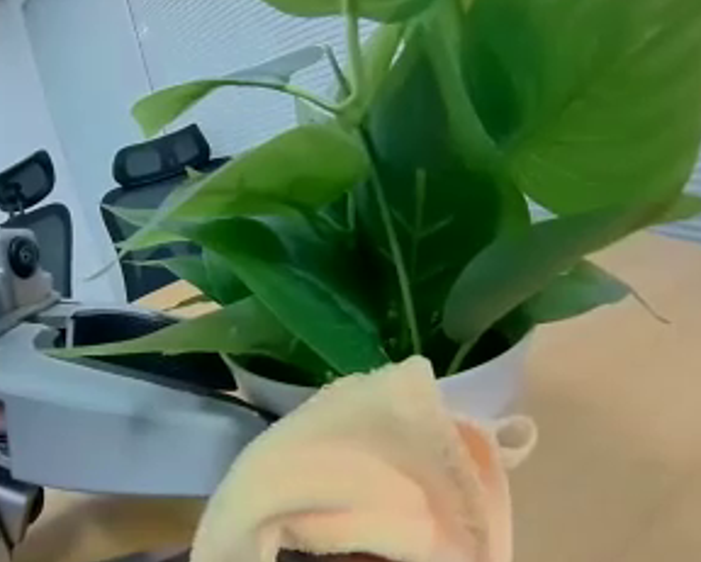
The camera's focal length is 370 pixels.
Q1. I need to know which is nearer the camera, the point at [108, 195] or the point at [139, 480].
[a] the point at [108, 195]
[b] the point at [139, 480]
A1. [b]

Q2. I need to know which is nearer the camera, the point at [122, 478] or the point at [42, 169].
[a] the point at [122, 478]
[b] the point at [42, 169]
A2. [a]

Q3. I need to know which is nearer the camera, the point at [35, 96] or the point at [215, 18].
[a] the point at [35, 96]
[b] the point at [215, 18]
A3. [b]

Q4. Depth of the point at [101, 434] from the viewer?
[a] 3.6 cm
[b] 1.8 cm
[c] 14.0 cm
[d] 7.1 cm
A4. [d]

